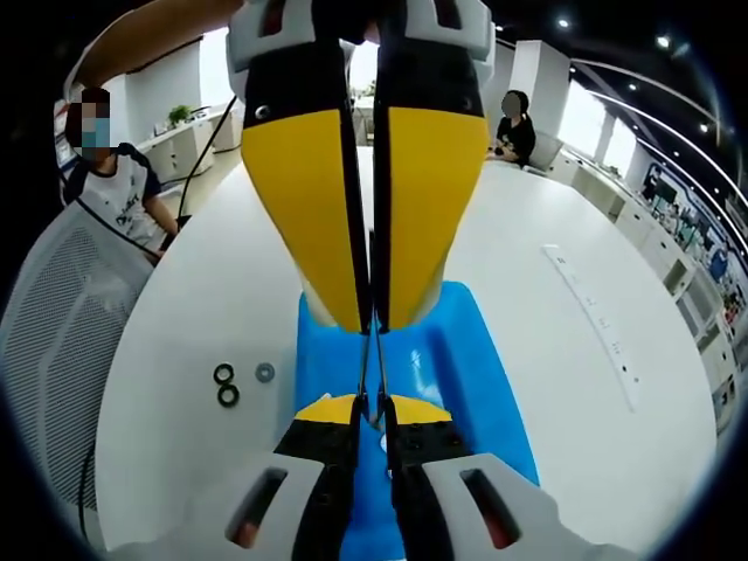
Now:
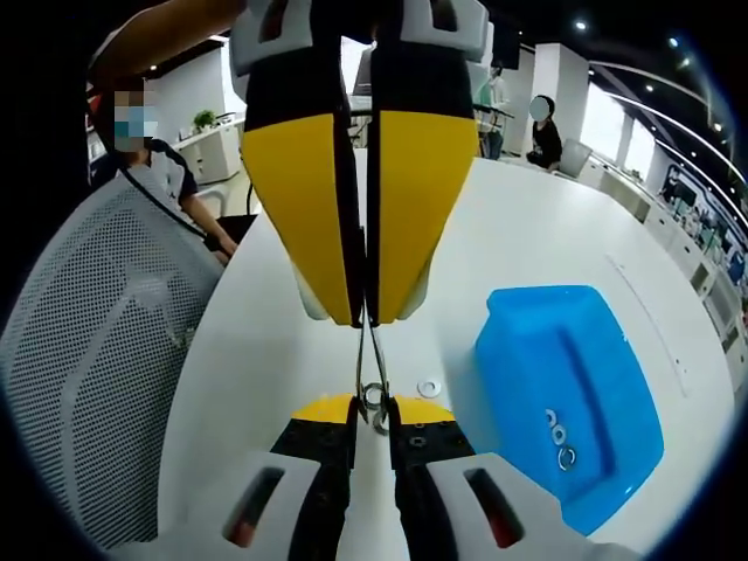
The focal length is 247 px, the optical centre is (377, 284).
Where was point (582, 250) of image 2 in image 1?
[506, 243]
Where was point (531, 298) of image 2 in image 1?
hidden
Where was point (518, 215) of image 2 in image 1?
hidden
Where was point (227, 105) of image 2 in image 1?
[203, 99]
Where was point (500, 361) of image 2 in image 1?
[308, 356]
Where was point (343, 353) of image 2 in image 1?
[211, 338]
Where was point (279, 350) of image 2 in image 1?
[173, 334]
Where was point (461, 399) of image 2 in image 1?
[290, 387]
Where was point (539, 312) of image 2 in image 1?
hidden
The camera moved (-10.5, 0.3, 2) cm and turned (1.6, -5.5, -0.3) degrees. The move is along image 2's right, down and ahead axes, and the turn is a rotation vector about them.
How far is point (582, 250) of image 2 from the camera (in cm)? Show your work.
In image 1: (506, 243)
Lens distortion: too large to triangulate
Depth by eye: about 29.0 cm
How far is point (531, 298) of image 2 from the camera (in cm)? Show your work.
In image 1: hidden, so can't triangulate
Depth by eye: about 15.0 cm
